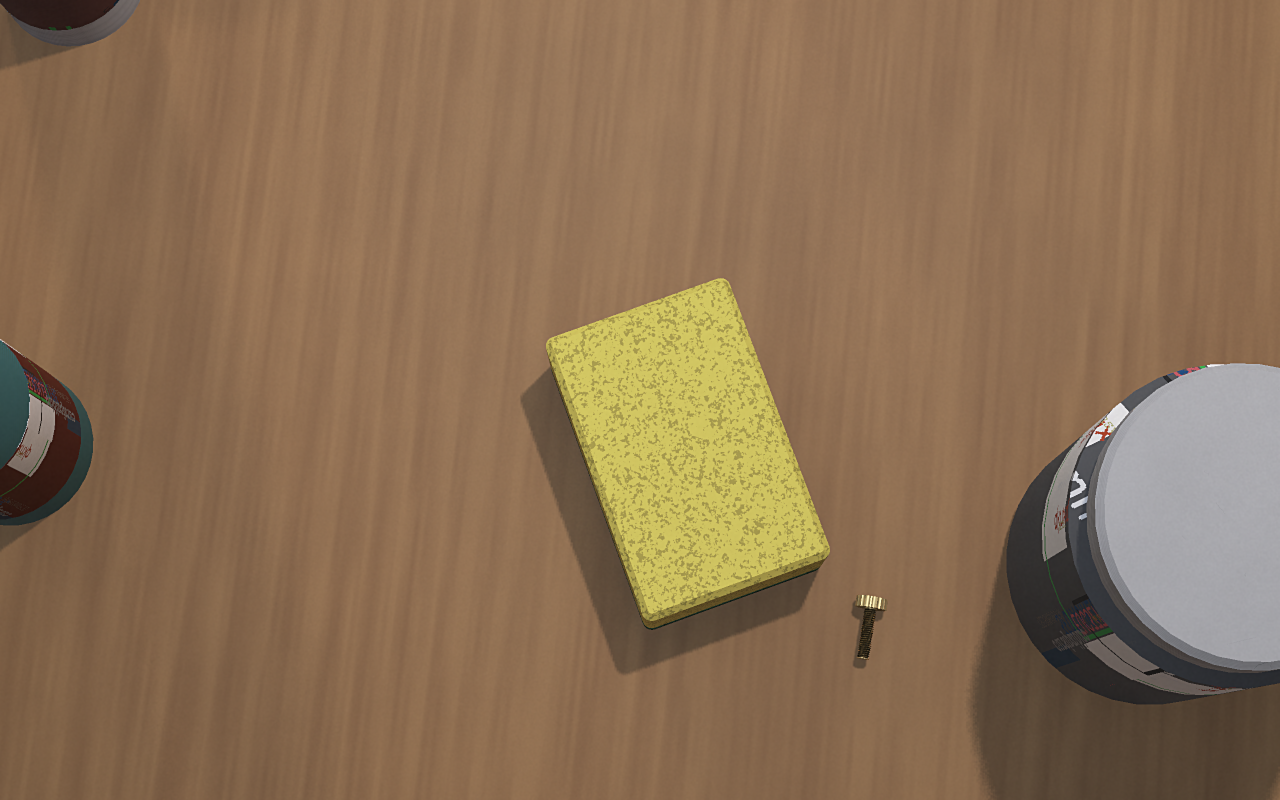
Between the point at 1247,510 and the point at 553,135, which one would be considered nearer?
the point at 1247,510

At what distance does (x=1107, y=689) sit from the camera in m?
0.637

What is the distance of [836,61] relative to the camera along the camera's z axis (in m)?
0.700

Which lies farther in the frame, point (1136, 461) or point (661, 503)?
point (661, 503)

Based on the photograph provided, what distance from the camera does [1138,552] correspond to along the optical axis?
0.543 meters

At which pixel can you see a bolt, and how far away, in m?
(868, 621), 0.661 m

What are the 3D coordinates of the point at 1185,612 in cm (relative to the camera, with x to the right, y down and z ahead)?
(13.5, 5.3, 54.0)

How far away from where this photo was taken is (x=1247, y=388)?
0.550m

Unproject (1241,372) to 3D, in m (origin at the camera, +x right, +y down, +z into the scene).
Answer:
(0.152, -0.007, 0.551)

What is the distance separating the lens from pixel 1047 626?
0.627m

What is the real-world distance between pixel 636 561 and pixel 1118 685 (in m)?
0.142

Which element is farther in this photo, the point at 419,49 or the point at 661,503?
the point at 419,49

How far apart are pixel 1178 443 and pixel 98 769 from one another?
1.102 ft

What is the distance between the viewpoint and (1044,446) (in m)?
0.677

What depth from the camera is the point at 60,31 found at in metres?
0.689

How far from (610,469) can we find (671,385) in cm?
3.1

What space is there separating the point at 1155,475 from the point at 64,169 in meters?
0.359

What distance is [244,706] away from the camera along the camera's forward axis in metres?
0.664
